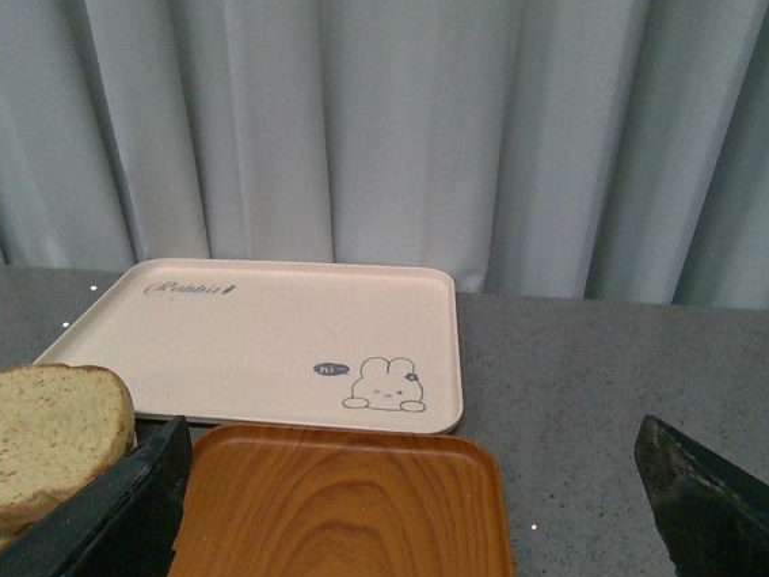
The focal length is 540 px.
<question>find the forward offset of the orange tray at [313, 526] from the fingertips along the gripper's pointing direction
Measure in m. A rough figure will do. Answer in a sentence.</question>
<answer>The approach-axis offset between the TCP and the orange tray at [313, 526] is 0.16 m.</answer>
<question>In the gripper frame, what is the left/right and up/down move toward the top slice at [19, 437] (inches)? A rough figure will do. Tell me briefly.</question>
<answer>The gripper should go 8 in left and 6 in down.</answer>
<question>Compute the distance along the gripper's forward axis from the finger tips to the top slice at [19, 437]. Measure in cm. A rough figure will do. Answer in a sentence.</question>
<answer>The fingertips would draw even with the top slice at [19, 437] after a forward move of 17 cm.</answer>
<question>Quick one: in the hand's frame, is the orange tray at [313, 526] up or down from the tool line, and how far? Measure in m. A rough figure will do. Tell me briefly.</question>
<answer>Move 0.23 m down.</answer>
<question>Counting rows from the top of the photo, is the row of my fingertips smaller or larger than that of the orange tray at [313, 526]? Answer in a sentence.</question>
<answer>The row number is smaller for the fingertips.</answer>
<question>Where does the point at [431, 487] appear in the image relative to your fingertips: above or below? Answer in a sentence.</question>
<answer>The point at [431, 487] appears below the fingertips in the image.</answer>
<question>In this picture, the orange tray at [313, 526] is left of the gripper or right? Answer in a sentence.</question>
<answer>Horizontally, the orange tray at [313, 526] is offset from the gripper to the left.</answer>
